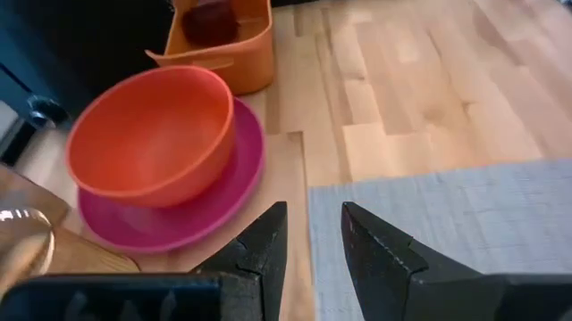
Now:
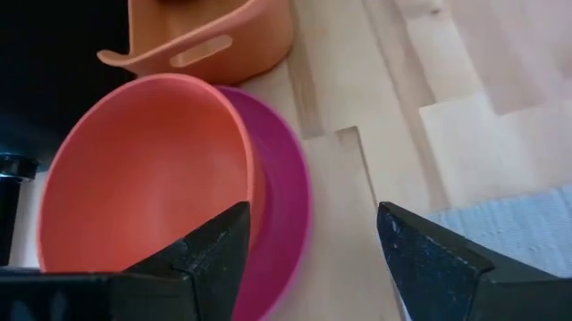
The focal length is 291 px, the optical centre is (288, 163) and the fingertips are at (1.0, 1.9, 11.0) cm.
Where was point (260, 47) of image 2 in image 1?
[251, 74]
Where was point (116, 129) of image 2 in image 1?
[144, 94]
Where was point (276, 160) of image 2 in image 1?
[244, 140]
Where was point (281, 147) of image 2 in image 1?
[249, 132]
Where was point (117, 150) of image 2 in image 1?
[138, 108]
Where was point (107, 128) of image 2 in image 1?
[138, 91]
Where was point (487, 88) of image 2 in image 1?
[383, 120]
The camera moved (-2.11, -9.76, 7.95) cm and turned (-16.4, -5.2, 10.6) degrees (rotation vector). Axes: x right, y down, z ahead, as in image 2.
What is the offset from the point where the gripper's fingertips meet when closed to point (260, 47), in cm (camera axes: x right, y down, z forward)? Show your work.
In image 1: (251, 74)
Lens distortion: small
Without the rotation = (251, 74) rotated by (16.4, 5.2, -10.6) degrees = (248, -19)
Parallax in y = -19 − 47 = -66 px
Pixels from centre = -19 − 163 = -182 px
Depth = (focal length × move down − pixels from centre × move ahead) / parallax = (291 × (-9.76) − (-182) × 7.95) / (-66) = (-2840.16 − (-1446.9)) / (-66) = -1393.26 / (-66) = 21.1 cm
Right of the camera = (x − centre x) × depth / focal length = (260 − 288) × 21.1 / 291 = -2.0 cm
Down from the camera = (y − centre y) × depth / focal length = (47 − 163) × 21.1 / 291 = -8.4 cm
Offset = (right, down, depth) − fingertips = (-2.0, -8.4, 21.1) − (1.0, 1.9, 11.0) = (-3.0, -10.3, 10.1) cm
Between the fingers? no
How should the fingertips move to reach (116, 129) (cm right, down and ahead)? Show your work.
In image 1: (144, 94)
Lens distortion: small
Without the rotation = (144, 94) rotated by (16.4, 5.2, -10.6) degrees = (144, 31)
Parallax in y = 31 − 129 = -98 px
Pixels from centre = 31 − 163 = -132 px
Depth = (focal length × move down − pixels from centre × move ahead) / parallax = (291 × (-9.76) − (-132) × 7.95) / (-98) = (-2840.16 − (-1049.4)) / (-98) = -1790.76 / (-98) = 18.3 cm
Right of the camera = (x − centre x) × depth / focal length = (116 − 288) × 18.3 / 291 = -10.8 cm
Down from the camera = (y − centre y) × depth / focal length = (129 − 163) × 18.3 / 291 = -2.1 cm
Offset = (right, down, depth) − fingertips = (-10.8, -2.1, 18.3) − (1.0, 1.9, 11.0) = (-11.8, -4.0, 7.3) cm
Between the fingers? no
